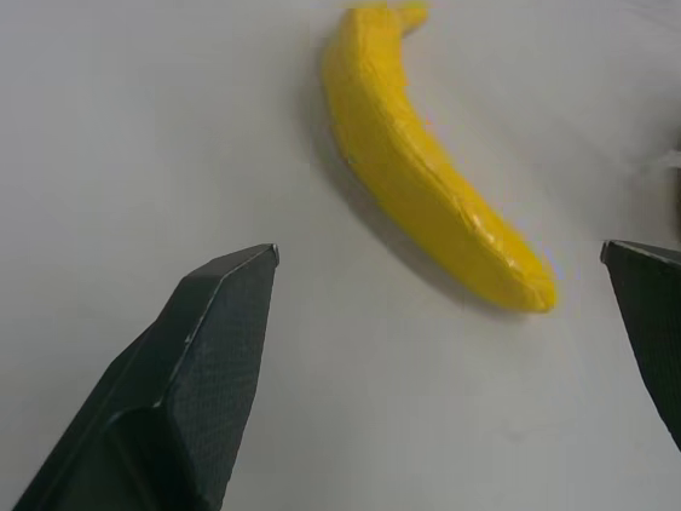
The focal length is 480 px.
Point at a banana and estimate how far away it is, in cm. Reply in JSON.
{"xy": [402, 164], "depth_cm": 17.0}
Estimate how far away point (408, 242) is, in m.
0.19
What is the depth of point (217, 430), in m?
0.07
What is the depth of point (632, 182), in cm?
25.8
